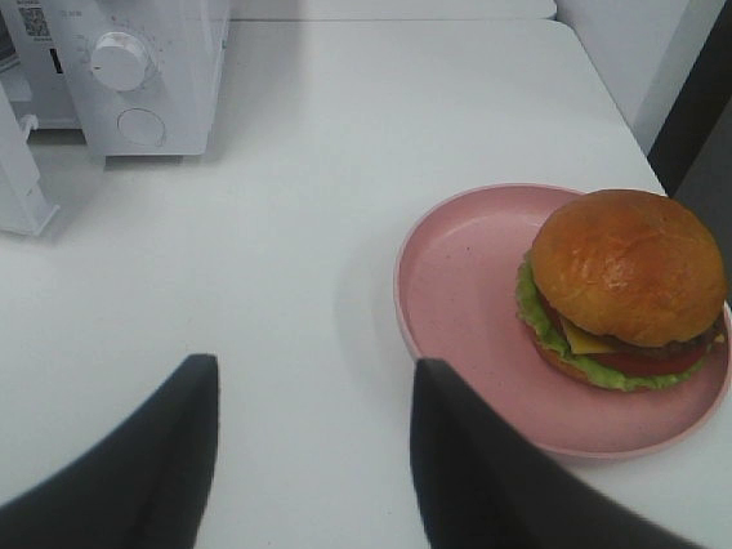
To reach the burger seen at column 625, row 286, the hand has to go right.
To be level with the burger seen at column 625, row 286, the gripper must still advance 197 millimeters.
